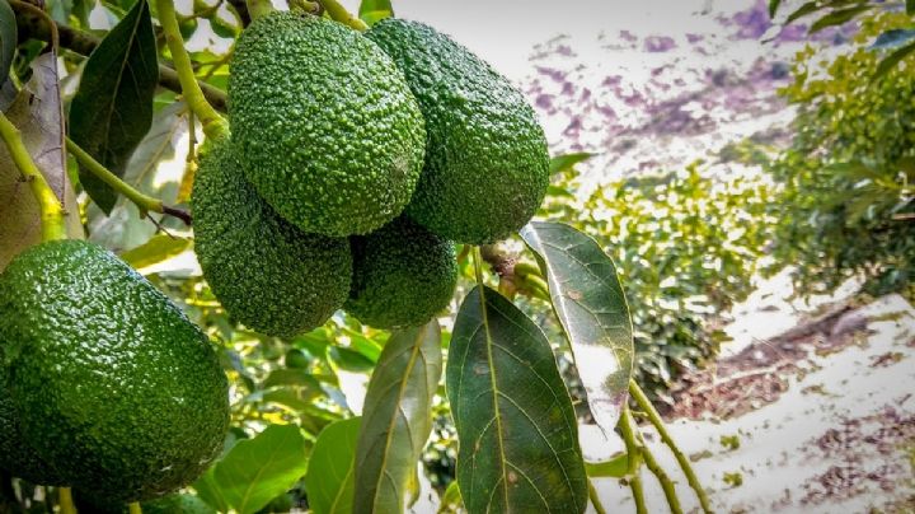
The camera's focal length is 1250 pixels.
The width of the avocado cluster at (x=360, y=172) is 150mm.
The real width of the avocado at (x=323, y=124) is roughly 73mm.
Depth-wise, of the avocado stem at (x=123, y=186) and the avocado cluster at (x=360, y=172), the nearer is the avocado cluster.
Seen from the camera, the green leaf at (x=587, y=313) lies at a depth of 563mm.
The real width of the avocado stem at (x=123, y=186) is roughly 6mm.
